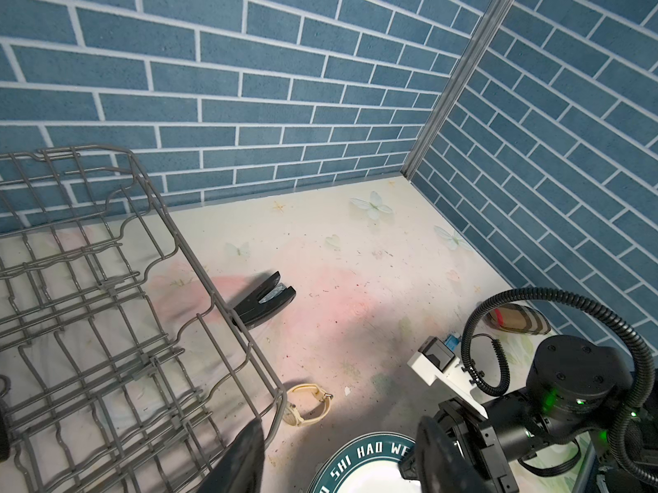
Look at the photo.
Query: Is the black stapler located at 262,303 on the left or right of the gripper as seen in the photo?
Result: left
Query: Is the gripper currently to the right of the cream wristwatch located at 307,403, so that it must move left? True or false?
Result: true
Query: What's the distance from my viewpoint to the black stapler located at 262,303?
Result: 407 millimetres
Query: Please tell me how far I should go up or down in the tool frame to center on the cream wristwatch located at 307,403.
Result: 239 millimetres down
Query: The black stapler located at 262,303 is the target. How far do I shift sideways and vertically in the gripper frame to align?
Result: 115 millimetres left and 145 millimetres down
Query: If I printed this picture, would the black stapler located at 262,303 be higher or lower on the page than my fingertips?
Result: higher
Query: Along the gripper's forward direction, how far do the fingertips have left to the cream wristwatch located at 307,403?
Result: 192 millimetres
